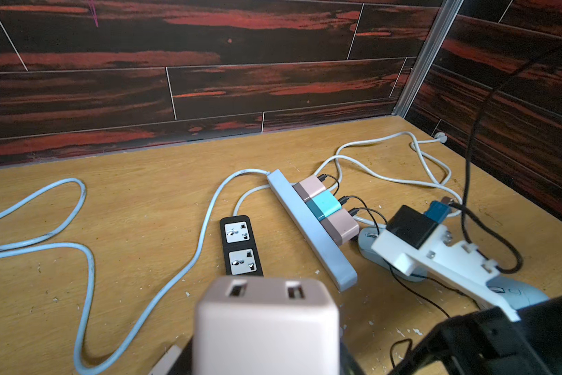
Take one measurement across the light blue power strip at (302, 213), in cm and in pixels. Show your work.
Actual size ~ 21.7 cm
Edge pixels: (274, 171), (350, 286)
Size in pixels = sqrt((350 - 274)**2 + (286 - 171)**2) = 138 px
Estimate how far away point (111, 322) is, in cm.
28.1
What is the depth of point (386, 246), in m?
0.182
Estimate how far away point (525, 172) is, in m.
0.538
